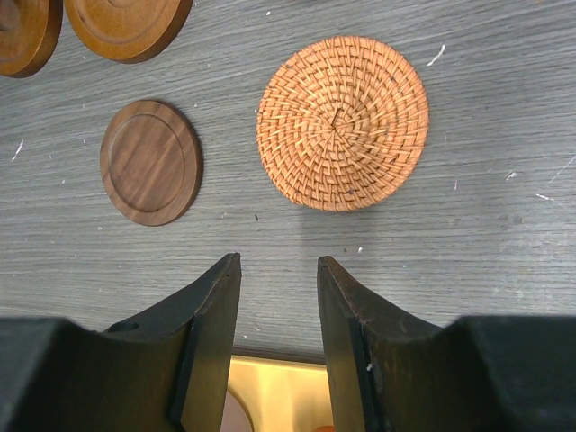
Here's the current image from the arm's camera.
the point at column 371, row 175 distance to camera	195 millimetres.
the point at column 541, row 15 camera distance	165 millimetres.
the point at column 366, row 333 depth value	66 millimetres.
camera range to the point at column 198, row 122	240 millimetres.
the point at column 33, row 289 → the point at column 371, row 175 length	323 millimetres.
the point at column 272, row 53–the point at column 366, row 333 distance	194 millimetres.
